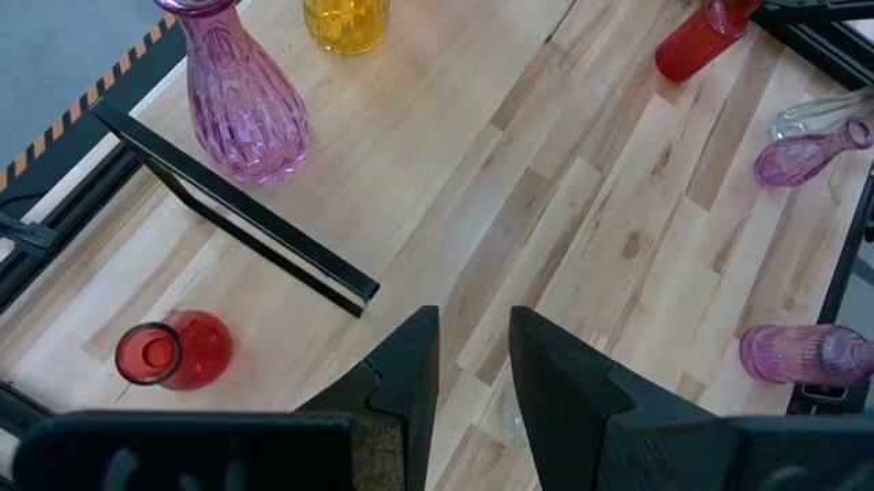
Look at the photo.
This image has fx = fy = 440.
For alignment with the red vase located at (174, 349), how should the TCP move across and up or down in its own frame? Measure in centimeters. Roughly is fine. 20 centimeters left; 12 centimeters down.
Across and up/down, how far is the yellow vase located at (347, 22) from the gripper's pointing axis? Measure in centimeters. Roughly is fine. 7 centimeters left; 10 centimeters up.
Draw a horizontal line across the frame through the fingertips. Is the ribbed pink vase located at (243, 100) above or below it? Above.
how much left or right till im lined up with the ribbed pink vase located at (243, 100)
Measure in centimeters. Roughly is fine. 12 centimeters left.
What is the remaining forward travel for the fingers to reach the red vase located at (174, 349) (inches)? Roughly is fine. 7 inches.
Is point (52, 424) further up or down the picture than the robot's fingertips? Down.
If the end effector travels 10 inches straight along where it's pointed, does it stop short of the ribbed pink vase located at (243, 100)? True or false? False.
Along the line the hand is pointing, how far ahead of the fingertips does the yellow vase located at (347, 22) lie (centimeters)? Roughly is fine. 24 centimeters.
